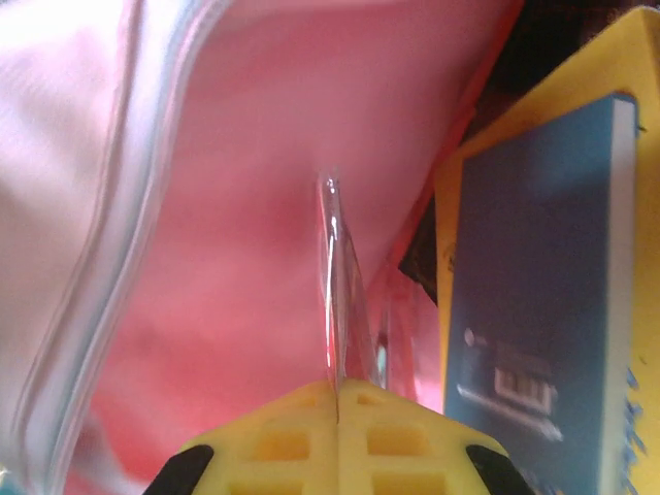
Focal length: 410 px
**Question:** What is the depth value of the point at (658,267) in centimeters? Format: JSON
**Answer:** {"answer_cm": 13.0}

**Question:** What is the depth value of the point at (416,408) in centimeters? Format: JSON
**Answer:** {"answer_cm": 7.4}

**Question:** What is the depth value of the point at (249,433) in centimeters? Format: JSON
**Answer:** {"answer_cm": 6.8}

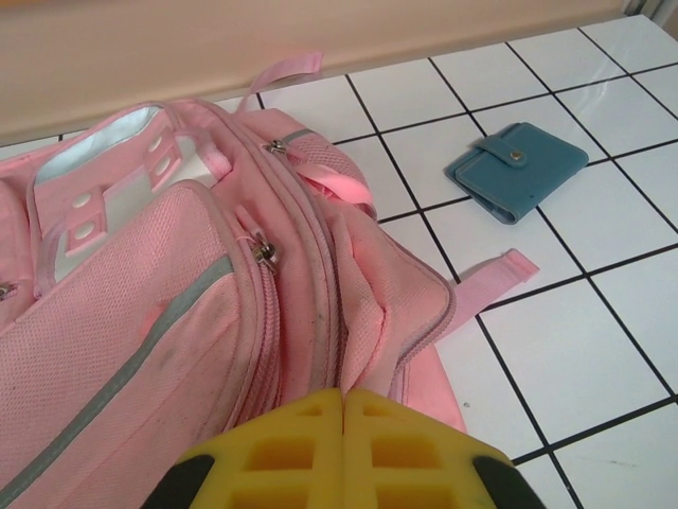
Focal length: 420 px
**Question:** What is the depth value of the point at (409,241) in centimeters? Format: JSON
**Answer:** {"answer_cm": 34.6}

**Question:** What is the depth value of the point at (439,57) in centimeters? Format: JSON
**Answer:** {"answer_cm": 47.5}

**Question:** What is the depth value of the point at (86,34) in centimeters? Format: JSON
**Answer:** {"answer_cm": 38.1}

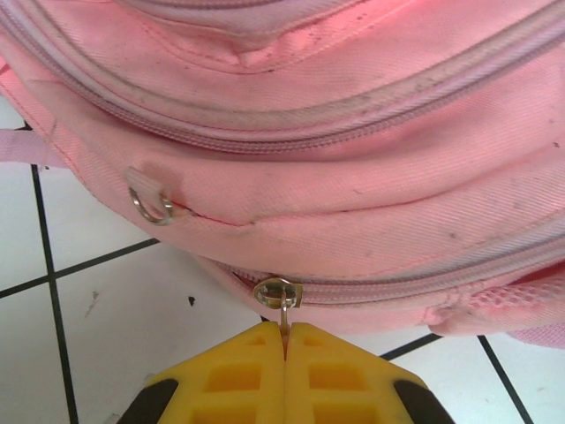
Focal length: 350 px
**Question:** What is the depth value of the point at (159,47) in centimeters? Format: JSON
**Answer:** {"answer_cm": 8.4}

**Question:** What is the depth value of the point at (313,34) in centimeters? Format: JSON
**Answer:** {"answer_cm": 8.2}

**Question:** What is the depth value of the point at (90,257) in centimeters? Format: JSON
**Answer:** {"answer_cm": 18.9}

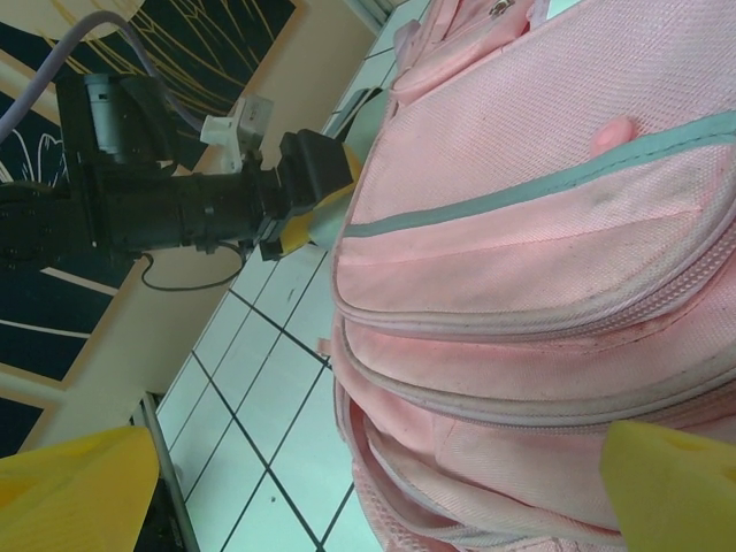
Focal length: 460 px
**Question:** What is the depth value of the point at (592,524) in centimeters? Format: JSON
**Answer:** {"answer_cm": 13.0}

**Question:** What is the depth value of the point at (169,159) in centimeters? Format: JSON
**Answer:** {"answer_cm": 33.8}

**Question:** What is the depth value of the point at (196,372) in centimeters? Format: JSON
**Answer:** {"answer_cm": 59.2}

